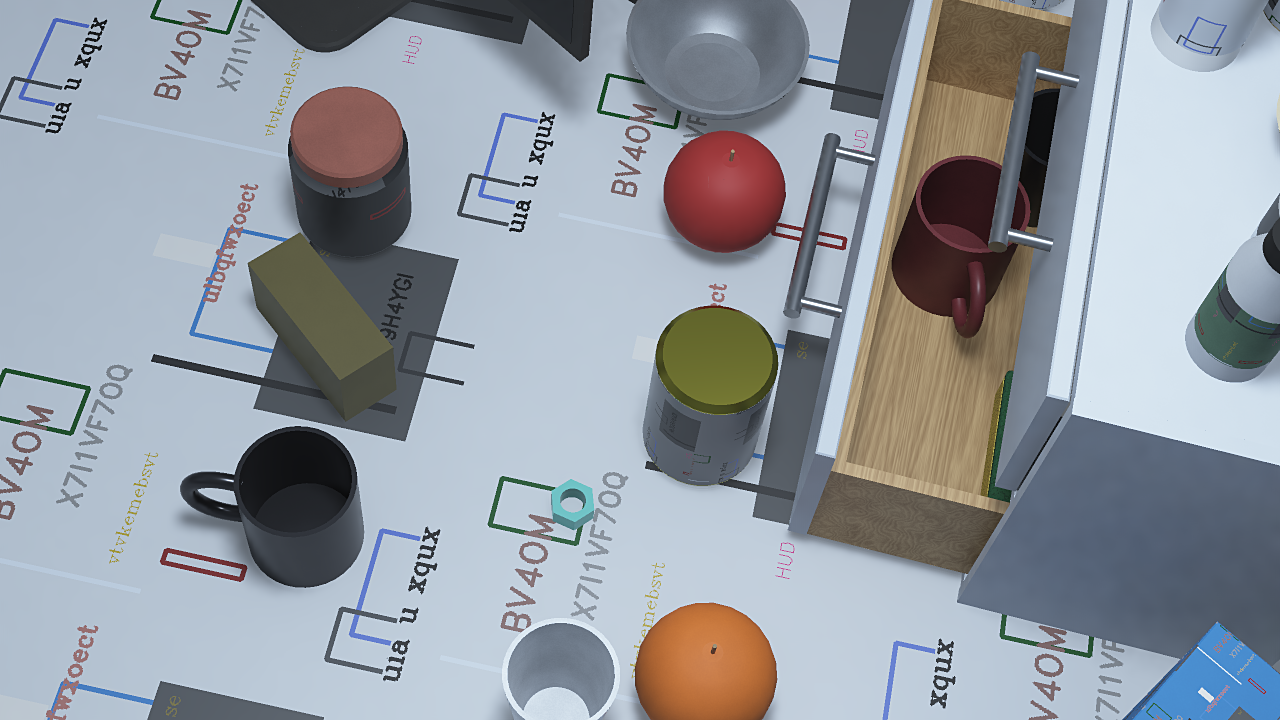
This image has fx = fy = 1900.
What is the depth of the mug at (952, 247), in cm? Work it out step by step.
Actual size ≈ 10.8 cm
Endpoints: (924, 310), (992, 161)
Apparent size = sqrt((992 - 924)^2 + (310 - 161)^2) = 164 px
Depth = focal length * actual size / apparent size = 1900 * 10.8 / 164 = 125.1 cm
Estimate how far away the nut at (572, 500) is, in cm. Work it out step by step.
Actual size ≈ 3.1 cm
Endpoints: (572, 480), (572, 529)
Apparent size = 529 - 480 = 49 px
Depth = focal length * actual size / apparent size = 1900 * 3.1 / 49 = 120.2 cm
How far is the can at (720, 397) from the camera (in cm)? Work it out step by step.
Actual size ≈ 7.1 cm
Endpoints: (650, 385), (767, 406)
Apparent size = sqrt((767 - 650)^2 + (406 - 385)^2) = 119 px
Depth = focal length * actual size / apparent size = 1900 * 7.1 / 119 = 113.4 cm
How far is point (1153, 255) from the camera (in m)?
1.010
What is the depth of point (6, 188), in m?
1.282
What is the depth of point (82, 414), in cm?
120.8
